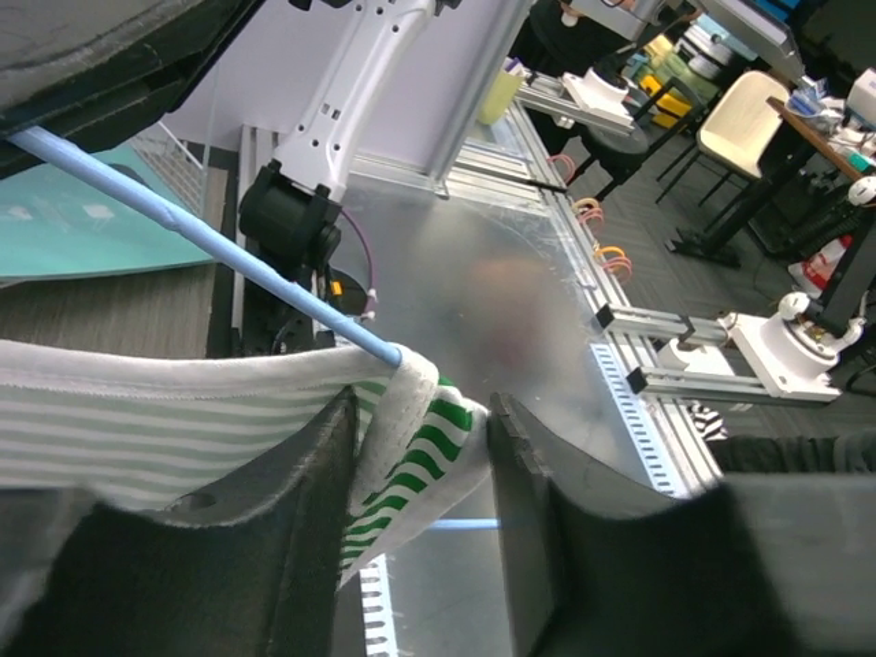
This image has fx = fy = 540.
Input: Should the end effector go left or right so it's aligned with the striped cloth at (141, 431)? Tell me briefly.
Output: Measured against the claw, the striped cloth at (141, 431) lies left.
